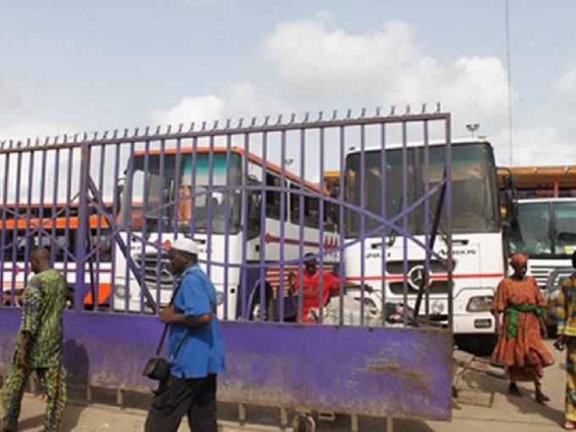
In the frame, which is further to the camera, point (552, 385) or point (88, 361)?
point (552, 385)

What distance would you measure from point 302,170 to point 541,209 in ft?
29.3

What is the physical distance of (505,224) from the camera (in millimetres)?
7552

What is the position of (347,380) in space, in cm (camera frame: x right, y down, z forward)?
(49, 135, 476)

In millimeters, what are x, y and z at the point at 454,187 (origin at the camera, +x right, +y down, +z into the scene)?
(2137, -363, 7446)

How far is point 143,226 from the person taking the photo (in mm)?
5515

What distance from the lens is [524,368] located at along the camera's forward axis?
631cm

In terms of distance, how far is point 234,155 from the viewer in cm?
767

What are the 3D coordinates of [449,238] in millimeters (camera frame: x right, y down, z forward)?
(1294, 179, 4650)

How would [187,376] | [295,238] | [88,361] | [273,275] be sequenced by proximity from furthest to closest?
[295,238], [273,275], [88,361], [187,376]

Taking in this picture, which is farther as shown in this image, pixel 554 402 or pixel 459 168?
pixel 459 168

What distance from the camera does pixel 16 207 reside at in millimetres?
6144

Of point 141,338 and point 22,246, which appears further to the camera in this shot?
point 22,246

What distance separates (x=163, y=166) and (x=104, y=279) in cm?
545

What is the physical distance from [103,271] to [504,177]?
551cm

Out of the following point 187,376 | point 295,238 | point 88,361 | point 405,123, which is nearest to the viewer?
point 187,376

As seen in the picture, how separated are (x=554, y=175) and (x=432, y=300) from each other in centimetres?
1388

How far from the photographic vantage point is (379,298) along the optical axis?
6.71m

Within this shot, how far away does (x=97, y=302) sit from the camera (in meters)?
5.80

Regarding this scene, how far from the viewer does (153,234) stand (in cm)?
645

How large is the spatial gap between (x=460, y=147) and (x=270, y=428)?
170 inches

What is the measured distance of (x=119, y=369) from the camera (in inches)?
219

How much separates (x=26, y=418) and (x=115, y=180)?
2.37 m
